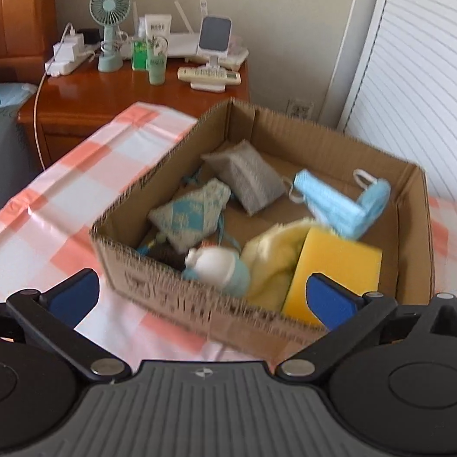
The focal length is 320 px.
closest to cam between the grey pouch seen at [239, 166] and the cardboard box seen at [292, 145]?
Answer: The grey pouch.
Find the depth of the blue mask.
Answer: Approx. 26.4 cm.
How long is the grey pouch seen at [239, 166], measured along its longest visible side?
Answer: Approx. 7.3 cm.
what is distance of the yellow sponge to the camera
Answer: Approx. 24.0 cm.
